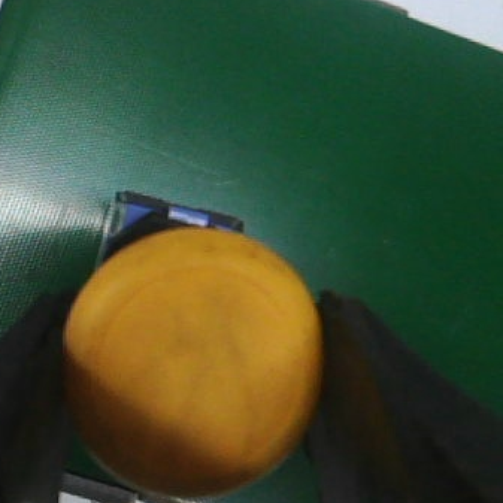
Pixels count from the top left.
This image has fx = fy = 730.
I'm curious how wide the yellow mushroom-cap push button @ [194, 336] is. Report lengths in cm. 3.8 cm.
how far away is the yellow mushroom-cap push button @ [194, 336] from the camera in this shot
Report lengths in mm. 106 mm.
